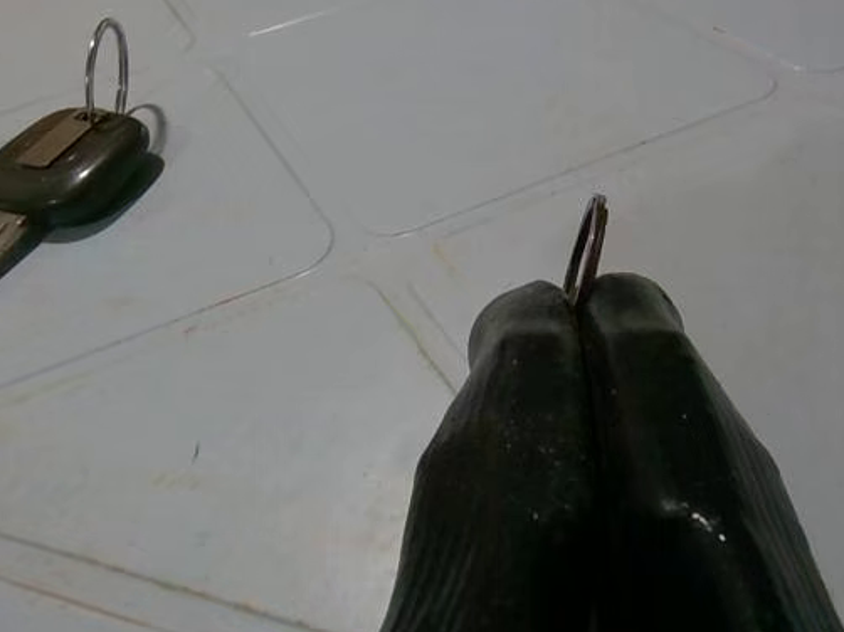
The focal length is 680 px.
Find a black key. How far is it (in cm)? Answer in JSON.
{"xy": [64, 163], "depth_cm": 15.2}
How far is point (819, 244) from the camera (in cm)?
12.9
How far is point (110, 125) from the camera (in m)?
0.16
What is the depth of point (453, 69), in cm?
18.7
